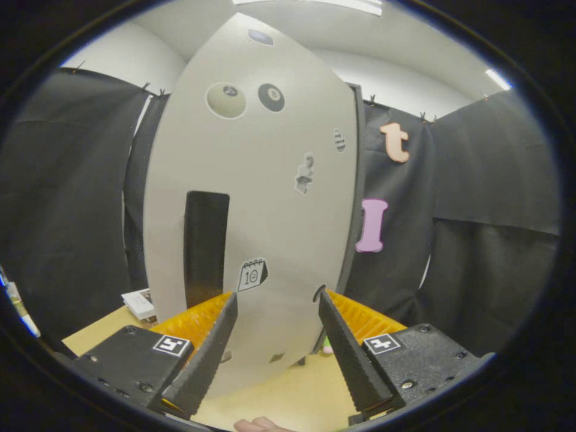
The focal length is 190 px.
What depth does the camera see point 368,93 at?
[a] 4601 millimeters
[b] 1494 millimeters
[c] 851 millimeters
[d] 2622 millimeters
[c] 851 millimeters
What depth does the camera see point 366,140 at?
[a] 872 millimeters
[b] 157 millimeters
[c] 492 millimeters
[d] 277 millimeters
[a] 872 millimeters
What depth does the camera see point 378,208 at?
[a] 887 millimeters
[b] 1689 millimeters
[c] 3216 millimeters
[a] 887 millimeters
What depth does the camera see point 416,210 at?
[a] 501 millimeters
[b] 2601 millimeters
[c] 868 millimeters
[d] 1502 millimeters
[c] 868 millimeters
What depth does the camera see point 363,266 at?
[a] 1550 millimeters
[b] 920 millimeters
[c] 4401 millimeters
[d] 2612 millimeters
[b] 920 millimeters
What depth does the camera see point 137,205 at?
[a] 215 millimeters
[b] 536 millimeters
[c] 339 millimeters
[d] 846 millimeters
[d] 846 millimeters
